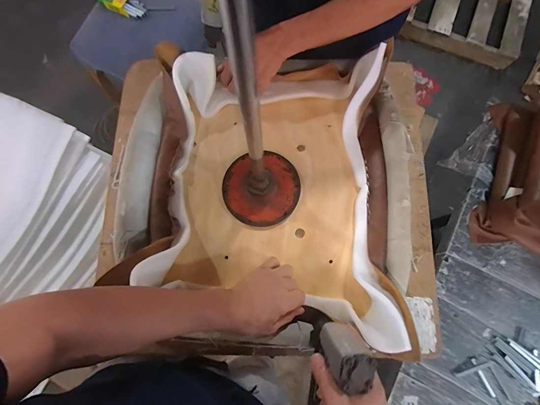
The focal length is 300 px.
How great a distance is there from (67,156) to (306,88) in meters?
0.787

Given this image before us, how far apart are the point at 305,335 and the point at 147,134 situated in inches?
18.63

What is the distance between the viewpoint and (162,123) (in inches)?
23.80

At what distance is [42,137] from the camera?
0.929 meters

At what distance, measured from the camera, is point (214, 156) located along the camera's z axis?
1.934ft

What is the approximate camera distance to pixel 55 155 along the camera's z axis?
3.001ft

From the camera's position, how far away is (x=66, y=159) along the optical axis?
0.926m

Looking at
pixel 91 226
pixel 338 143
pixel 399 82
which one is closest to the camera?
pixel 338 143

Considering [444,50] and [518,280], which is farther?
[444,50]

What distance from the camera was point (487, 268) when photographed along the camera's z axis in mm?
859

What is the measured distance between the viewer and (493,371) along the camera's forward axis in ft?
2.611

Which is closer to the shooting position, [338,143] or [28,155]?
[338,143]

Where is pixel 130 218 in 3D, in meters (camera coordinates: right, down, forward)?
(-0.255, 0.030, 0.540)

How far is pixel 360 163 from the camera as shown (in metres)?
0.567

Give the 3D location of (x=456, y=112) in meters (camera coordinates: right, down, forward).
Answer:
(1.227, -0.590, 1.947)

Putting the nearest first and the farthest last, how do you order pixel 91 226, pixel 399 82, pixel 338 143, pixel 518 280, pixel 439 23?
pixel 338 143 → pixel 399 82 → pixel 518 280 → pixel 91 226 → pixel 439 23

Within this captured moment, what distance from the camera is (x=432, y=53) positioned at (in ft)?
6.145

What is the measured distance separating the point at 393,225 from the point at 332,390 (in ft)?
0.959

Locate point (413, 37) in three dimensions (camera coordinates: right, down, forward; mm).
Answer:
(892, -1030, 1842)

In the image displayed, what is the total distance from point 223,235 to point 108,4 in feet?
3.560

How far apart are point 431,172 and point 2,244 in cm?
207.2

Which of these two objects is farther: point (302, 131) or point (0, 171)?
point (0, 171)

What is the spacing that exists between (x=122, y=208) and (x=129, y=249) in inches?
3.03
